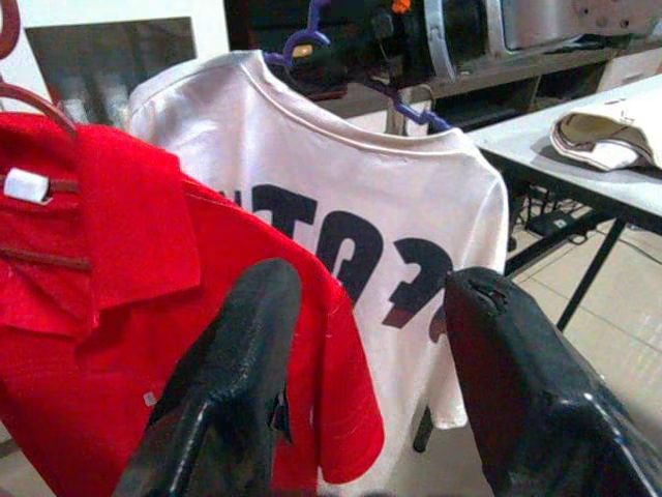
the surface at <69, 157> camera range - 258 mm.
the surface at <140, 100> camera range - 362 mm.
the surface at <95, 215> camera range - 234 mm.
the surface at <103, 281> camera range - 249 mm.
